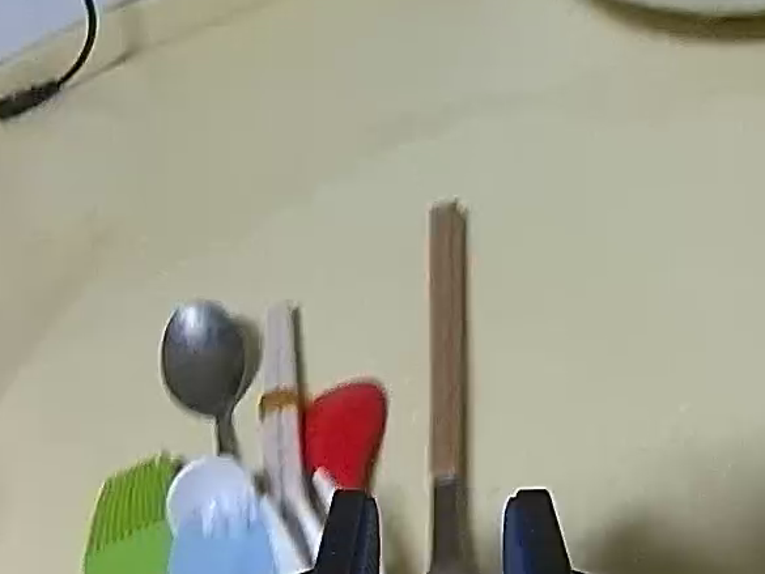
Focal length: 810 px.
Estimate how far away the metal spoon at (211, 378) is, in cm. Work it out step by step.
Physical size: about 2.7 cm
Endpoints: (162, 378), (249, 378)
Size in the image = 249 - 162 = 87 px
Depth = focal length * physical size / size in the image = 810 * 2.7 / 87 = 25.1 cm
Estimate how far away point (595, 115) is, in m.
0.302
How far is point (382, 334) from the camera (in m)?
0.244
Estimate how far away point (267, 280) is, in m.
0.288
